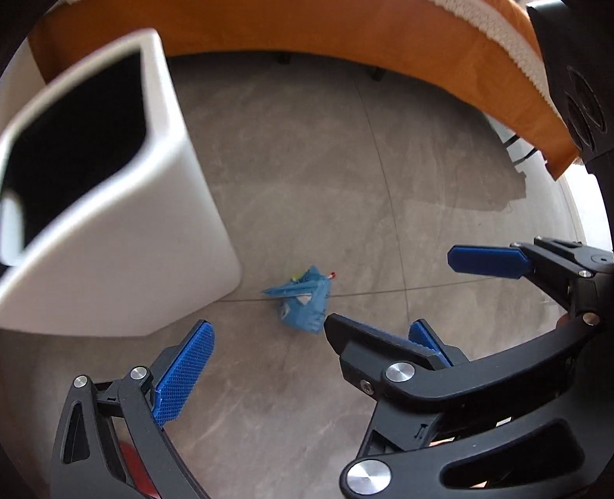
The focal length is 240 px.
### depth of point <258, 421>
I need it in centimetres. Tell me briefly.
The distance between the lens and point <258, 421> is 30.5 cm.

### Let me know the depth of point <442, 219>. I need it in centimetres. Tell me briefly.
Point <442, 219> is at a depth of 49.0 cm.

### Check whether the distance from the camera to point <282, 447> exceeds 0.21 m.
Yes.

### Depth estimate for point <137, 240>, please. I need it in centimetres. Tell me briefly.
Seen from the camera, point <137, 240> lies at a depth of 10.5 cm.

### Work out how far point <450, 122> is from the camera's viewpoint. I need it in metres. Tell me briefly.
Measured from the camera, point <450, 122> is 0.632 m away.

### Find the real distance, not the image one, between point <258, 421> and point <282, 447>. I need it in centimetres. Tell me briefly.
Point <258, 421> and point <282, 447> sit about 6.5 cm from each other.

